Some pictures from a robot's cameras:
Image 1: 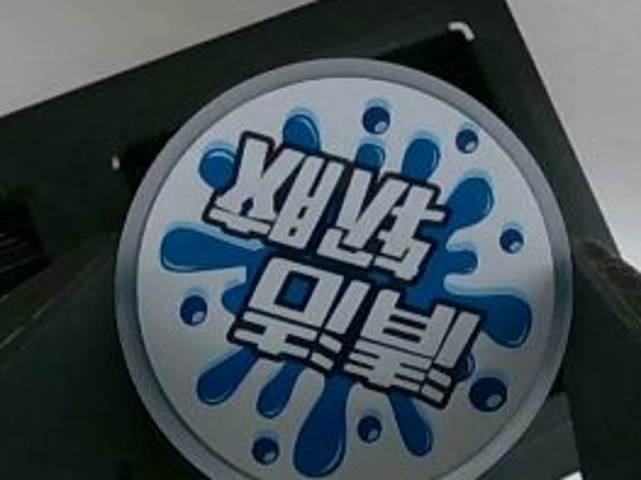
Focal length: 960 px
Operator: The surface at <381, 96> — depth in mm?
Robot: 134 millimetres
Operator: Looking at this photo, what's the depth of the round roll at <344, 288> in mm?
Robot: 135 millimetres
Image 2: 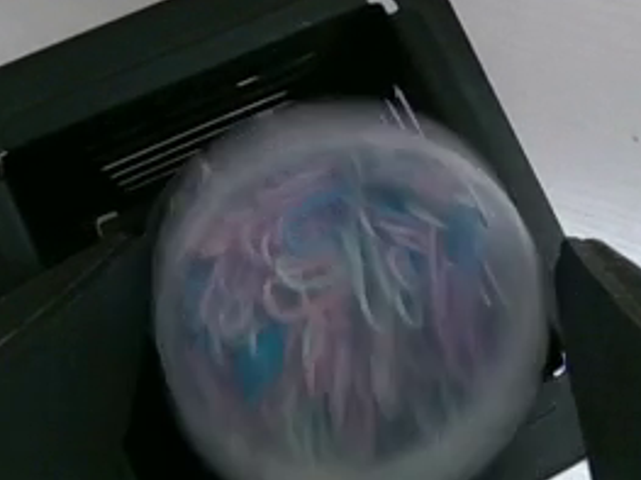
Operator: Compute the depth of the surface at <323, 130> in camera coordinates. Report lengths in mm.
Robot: 159 millimetres
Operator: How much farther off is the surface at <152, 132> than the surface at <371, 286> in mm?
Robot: 29 millimetres
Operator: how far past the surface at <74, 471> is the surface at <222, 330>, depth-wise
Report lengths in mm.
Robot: 33 millimetres
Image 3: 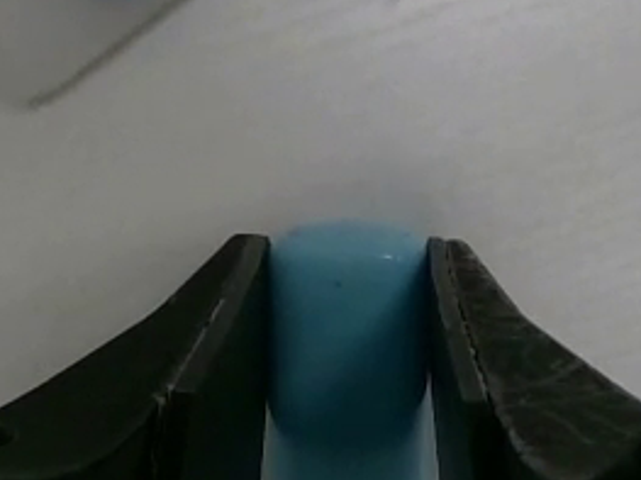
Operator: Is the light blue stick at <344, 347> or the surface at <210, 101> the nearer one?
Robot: The light blue stick at <344, 347>
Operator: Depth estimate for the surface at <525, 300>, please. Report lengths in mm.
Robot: 155 millimetres
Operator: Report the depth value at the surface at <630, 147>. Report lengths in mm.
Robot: 151 millimetres
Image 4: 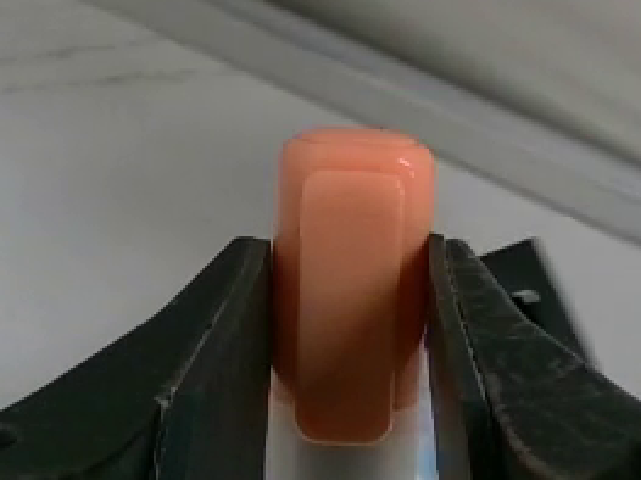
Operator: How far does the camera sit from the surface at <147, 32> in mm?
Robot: 444 millimetres
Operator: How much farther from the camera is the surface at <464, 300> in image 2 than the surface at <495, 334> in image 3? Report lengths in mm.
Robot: 55 millimetres
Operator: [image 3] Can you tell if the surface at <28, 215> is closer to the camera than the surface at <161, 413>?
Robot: No
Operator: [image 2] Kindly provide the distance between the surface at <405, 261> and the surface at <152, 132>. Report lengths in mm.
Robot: 59 millimetres
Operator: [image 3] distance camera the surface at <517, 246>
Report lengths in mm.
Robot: 154 millimetres
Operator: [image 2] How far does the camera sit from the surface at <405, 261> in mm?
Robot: 154 millimetres
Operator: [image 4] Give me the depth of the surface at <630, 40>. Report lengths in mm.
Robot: 405 millimetres
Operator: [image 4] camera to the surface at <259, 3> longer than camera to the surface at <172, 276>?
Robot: Yes
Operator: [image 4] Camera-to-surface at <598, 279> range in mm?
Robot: 445 millimetres
